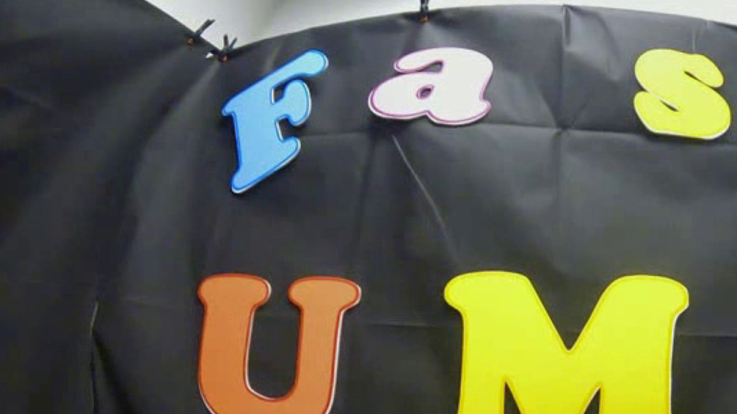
Operator: How far is pixel 385,137 away from pixel 537,104?
Options: 0.449 metres | 0.221 metres
Robot: 0.221 metres
Operator: Find the distance between pixel 474,206 and the camera.
Options: 0.543 metres | 0.139 metres | 0.345 metres | 0.219 metres
Robot: 0.543 metres
Operator: Compared to pixel 657,356, how much farther from the lens is pixel 305,193?
Options: 0.246 metres | 0.446 metres | 0.810 metres
Robot: 0.246 metres
Operator: Find the distance between pixel 474,206 and pixel 213,207.
Options: 0.225 metres | 0.415 metres
Robot: 0.415 metres
